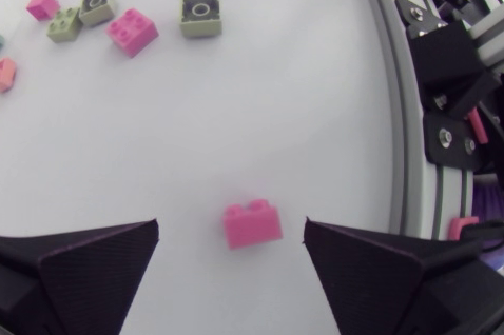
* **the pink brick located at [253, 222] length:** 31 millimetres
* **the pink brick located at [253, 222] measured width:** 21 millimetres
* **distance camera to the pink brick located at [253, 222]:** 130 millimetres
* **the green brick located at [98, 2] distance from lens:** 159 millimetres
